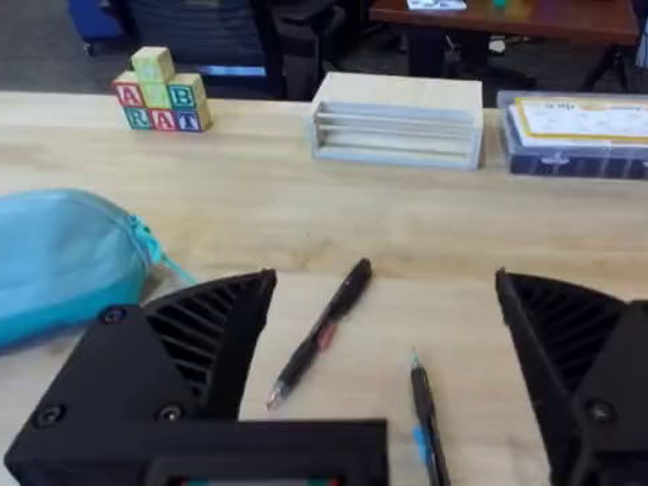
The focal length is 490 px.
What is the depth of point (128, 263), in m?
0.366
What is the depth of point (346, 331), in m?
0.367
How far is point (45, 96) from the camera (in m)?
0.660
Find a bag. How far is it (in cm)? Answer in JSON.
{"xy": [49, 254], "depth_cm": 33.3}
